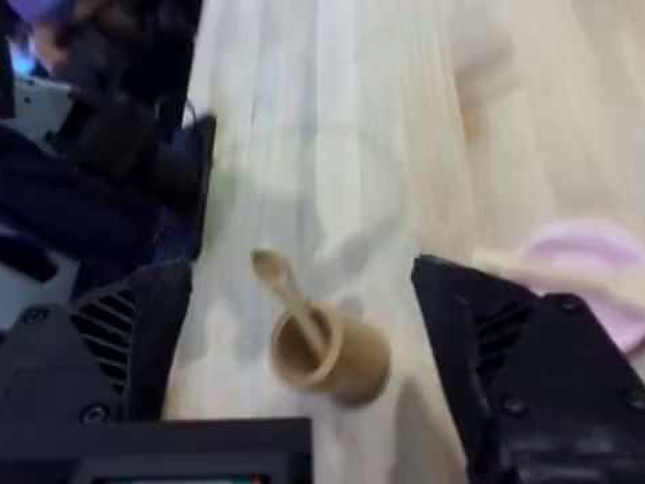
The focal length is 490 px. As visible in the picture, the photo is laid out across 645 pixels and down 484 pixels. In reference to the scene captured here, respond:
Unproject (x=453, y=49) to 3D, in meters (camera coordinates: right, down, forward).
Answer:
(0.107, -0.159, 0.407)

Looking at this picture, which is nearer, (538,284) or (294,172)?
(538,284)

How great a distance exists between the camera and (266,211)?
46.7cm

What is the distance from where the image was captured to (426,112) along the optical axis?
39.6 centimetres

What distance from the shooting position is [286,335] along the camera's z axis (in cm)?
33.1

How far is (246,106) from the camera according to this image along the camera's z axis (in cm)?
55.9

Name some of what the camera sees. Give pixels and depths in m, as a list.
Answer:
- container (331,356): 0.297 m

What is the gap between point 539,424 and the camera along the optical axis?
0.11 m

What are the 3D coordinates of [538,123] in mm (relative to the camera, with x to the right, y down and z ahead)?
(145, -80, 337)

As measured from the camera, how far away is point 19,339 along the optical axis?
13.4 centimetres

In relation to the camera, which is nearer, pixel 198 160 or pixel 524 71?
pixel 524 71

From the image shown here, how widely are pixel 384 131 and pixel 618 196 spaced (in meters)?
0.18

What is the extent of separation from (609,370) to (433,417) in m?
0.20

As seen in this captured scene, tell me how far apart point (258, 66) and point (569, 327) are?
51.4cm

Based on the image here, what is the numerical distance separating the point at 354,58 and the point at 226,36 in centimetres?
26.0

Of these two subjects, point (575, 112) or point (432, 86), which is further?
point (432, 86)

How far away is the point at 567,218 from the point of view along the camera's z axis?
0.989 feet

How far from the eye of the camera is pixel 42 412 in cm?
11.3
